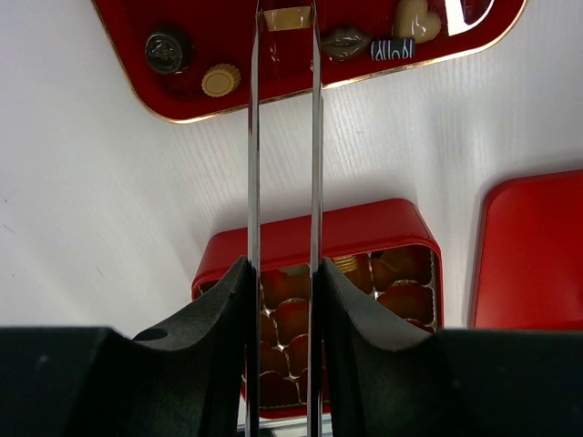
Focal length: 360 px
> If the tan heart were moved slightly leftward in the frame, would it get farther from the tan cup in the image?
no
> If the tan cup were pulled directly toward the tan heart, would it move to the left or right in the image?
right
